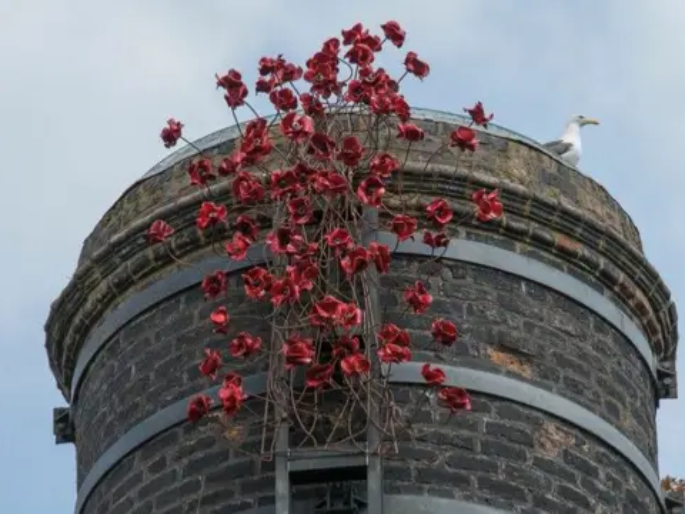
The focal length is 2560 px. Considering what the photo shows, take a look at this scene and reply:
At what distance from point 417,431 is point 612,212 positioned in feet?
8.97

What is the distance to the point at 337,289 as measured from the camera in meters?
15.1

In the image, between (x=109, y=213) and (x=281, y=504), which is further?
(x=109, y=213)

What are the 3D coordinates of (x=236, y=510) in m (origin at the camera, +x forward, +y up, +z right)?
(14.76, -1.46, -0.61)

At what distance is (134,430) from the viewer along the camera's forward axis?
15671 millimetres

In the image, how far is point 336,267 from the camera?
1521cm

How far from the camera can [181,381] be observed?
1561 cm

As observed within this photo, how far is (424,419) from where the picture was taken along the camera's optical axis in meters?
15.0

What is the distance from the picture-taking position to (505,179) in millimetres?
16204

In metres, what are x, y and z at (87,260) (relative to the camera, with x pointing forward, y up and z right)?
(16.83, -0.02, -1.68)

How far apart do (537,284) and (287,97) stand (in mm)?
1955

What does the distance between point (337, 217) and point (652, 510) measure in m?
2.71

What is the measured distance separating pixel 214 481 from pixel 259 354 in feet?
2.70

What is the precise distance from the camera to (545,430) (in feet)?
50.0

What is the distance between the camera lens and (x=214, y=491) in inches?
588

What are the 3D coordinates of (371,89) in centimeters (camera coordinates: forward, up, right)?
(1550, 102, 18)

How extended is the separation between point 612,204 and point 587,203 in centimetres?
37

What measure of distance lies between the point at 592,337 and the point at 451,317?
1084 mm

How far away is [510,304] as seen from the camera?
15.7m
